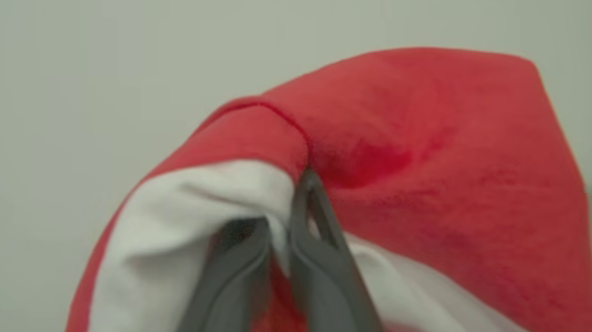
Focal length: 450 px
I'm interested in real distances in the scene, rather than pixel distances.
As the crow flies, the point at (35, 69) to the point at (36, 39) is 1.6 centimeters.
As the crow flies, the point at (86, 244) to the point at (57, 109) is 8.8 centimeters.
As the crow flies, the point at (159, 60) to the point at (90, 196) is 9.7 centimeters.
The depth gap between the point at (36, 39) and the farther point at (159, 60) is 4.6 centimeters.
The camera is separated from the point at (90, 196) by 27.6 centimeters.
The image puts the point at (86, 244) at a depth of 28.1 centimeters.
